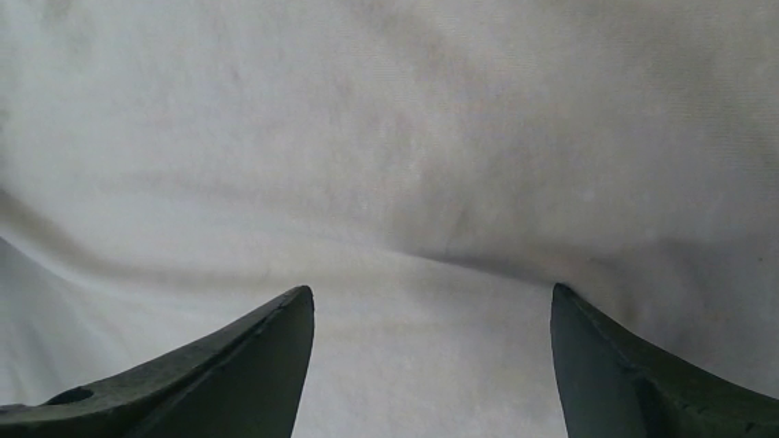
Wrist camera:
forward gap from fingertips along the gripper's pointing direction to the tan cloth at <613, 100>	2.1 centimeters
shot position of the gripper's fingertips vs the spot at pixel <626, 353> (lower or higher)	Higher
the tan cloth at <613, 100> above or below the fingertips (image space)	Above
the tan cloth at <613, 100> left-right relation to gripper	Right
